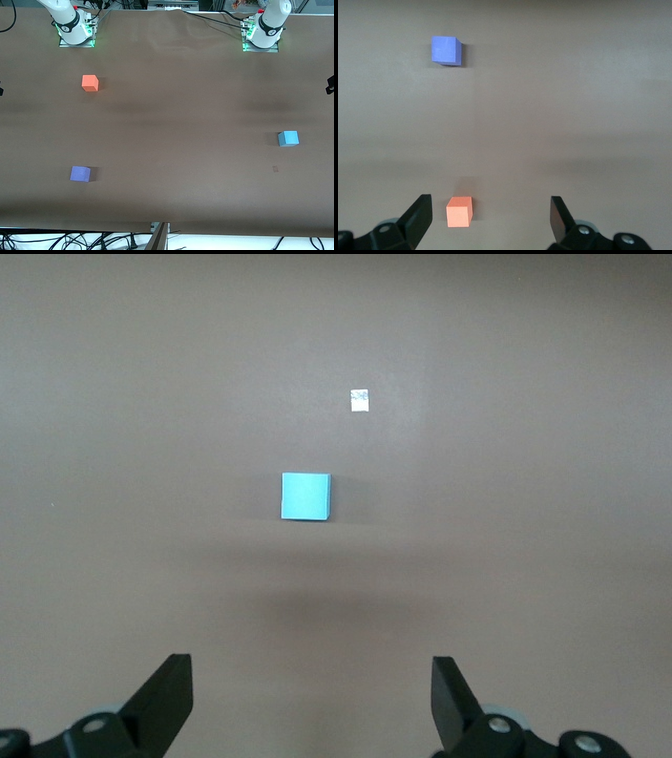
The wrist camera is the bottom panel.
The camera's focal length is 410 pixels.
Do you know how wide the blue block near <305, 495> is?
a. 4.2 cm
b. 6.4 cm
b.
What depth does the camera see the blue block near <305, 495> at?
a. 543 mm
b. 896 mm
a.
